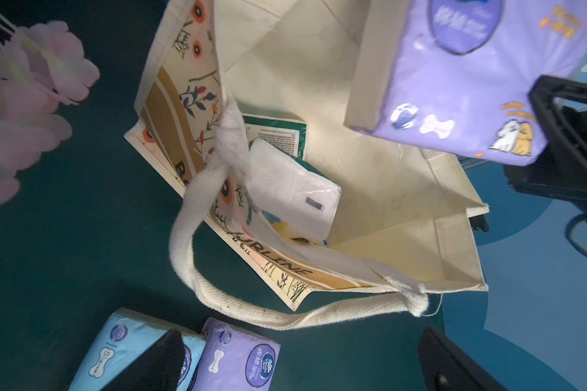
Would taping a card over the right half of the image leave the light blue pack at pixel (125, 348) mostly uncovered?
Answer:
Yes.
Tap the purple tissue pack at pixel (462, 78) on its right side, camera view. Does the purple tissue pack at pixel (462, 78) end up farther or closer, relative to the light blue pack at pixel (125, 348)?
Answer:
Closer.
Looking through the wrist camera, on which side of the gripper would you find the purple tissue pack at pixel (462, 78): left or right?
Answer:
Right.
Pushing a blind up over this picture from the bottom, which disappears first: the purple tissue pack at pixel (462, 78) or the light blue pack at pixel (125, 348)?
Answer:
The light blue pack.
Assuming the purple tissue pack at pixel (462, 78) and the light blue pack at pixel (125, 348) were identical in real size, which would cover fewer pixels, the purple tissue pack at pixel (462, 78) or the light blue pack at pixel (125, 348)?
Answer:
The light blue pack.
